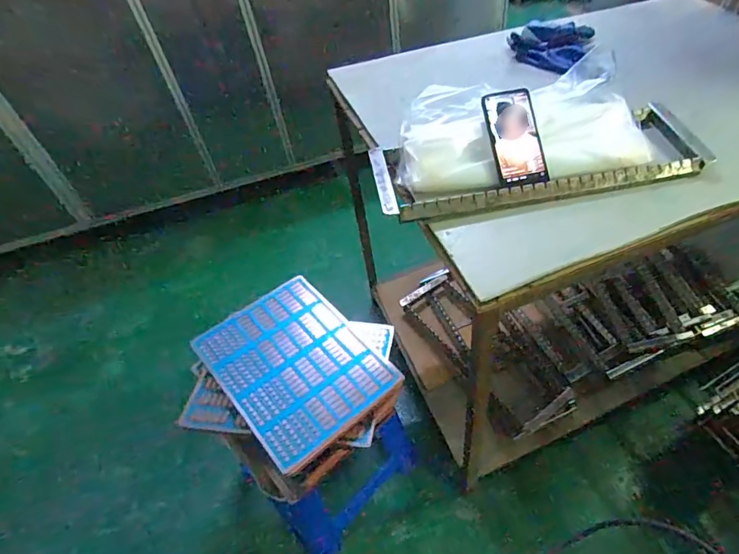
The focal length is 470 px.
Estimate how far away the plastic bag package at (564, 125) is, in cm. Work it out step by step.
Endpoints: (397, 180), (646, 136)
True size ≈ 41.7 cm
Size in pixels = sqrt((646 - 397)^2 + (180 - 136)^2) = 253 px
Distance from the camera = focal length * true size / size in pixels = 470 * 41.7 / 253 = 77.5 cm
